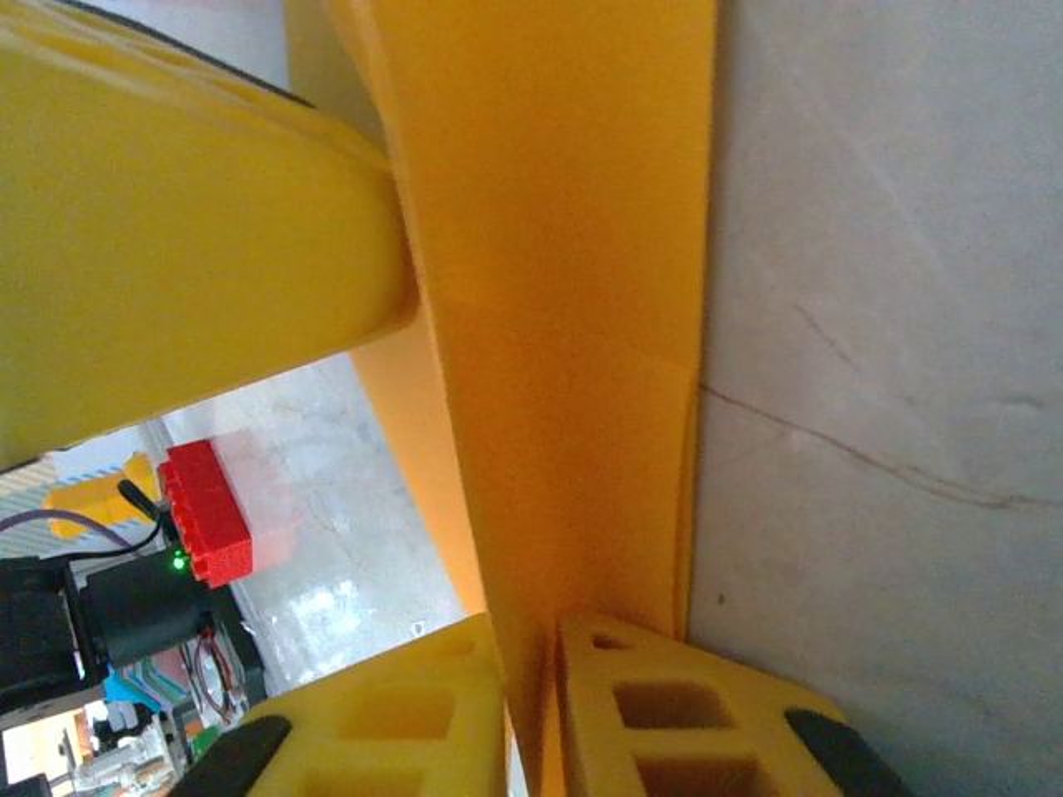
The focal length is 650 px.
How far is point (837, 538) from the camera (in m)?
0.06
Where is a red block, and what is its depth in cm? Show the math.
Position in the image: (208, 515)
Opposite edges: (182, 446), (231, 580)
Size in the image = sqrt((231 - 182)**2 + (580 - 446)**2) = 143 px
Physical size ~ 6.9 cm
Depth = focal length * physical size / size in the image = 650 * 6.9 / 143 = 31.4 cm
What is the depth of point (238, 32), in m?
0.15
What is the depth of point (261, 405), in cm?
22.0
